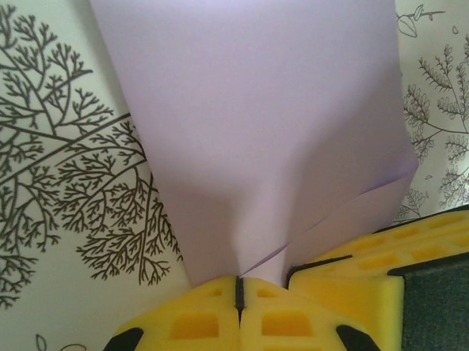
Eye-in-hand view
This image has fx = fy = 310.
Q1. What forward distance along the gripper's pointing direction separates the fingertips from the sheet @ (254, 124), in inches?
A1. 0.7 inches

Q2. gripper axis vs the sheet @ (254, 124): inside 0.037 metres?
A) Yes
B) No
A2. B

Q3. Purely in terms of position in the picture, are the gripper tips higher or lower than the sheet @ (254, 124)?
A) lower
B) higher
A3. A

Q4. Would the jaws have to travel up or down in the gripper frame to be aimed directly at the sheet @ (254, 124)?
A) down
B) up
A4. B

